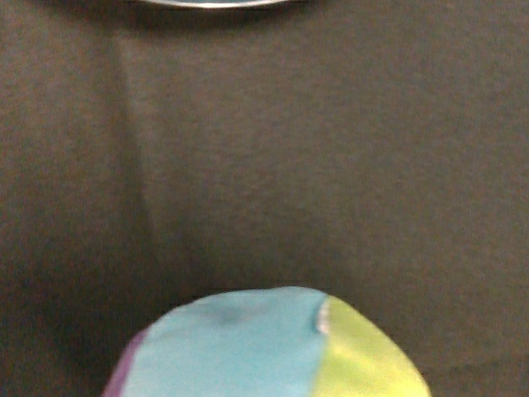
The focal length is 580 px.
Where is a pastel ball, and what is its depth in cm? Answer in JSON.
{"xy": [271, 359], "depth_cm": 15.3}
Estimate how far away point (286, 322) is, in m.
0.168
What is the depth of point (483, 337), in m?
0.233
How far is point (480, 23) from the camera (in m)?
0.232
